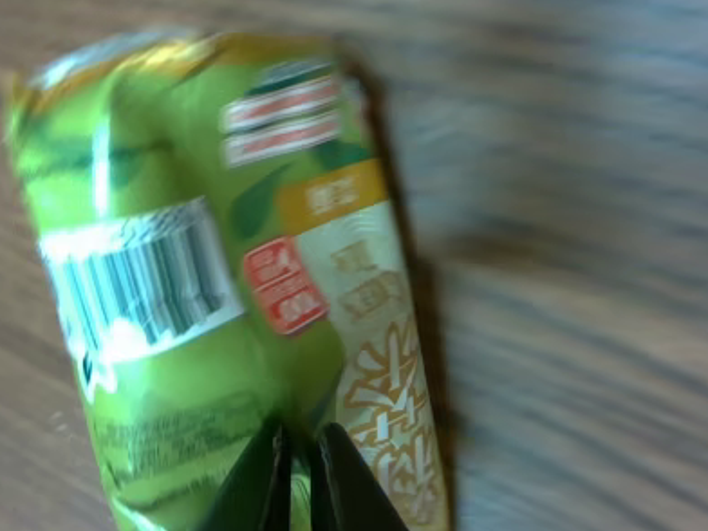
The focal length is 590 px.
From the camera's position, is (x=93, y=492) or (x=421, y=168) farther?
(x=93, y=492)

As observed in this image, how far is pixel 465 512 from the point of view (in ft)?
0.465

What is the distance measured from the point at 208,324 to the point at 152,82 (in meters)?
0.038

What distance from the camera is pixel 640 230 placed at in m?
0.117

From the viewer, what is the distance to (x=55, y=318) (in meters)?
0.159

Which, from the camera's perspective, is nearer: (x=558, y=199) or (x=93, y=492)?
(x=558, y=199)

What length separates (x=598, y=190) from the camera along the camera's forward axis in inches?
4.60

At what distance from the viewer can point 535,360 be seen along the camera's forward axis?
5.05 inches

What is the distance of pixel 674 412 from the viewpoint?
0.124 meters

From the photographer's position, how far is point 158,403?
0.091 meters

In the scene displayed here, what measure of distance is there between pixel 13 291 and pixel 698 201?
0.170 meters

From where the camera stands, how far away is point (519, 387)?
13.1 cm

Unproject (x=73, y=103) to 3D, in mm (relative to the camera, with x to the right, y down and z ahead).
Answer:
(-42, -24, 83)

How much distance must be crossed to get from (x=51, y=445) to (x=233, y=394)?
0.367 ft

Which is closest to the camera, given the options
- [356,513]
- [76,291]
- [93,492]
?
[356,513]

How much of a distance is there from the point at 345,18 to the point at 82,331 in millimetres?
80

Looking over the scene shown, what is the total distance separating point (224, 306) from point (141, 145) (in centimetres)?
2.8

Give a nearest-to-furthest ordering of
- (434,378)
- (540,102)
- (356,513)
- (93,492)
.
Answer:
1. (356,513)
2. (540,102)
3. (434,378)
4. (93,492)

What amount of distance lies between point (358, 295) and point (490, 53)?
0.054 m

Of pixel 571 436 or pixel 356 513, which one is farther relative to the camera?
pixel 571 436

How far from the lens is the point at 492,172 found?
12.1 centimetres

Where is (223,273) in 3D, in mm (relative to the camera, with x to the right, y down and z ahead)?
(-21, 1, 92)

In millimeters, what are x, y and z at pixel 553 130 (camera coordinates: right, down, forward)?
(38, -26, 116)
